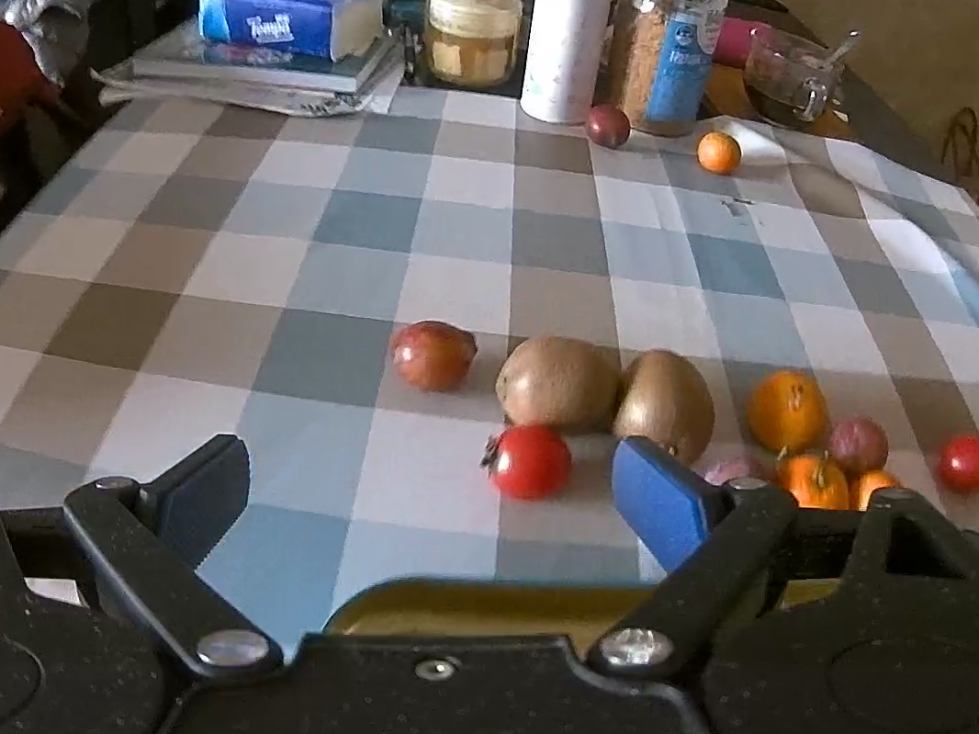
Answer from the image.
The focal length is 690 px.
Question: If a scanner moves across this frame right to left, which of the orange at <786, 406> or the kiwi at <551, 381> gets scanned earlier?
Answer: The orange

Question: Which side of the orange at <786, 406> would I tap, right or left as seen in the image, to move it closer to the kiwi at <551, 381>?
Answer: Right

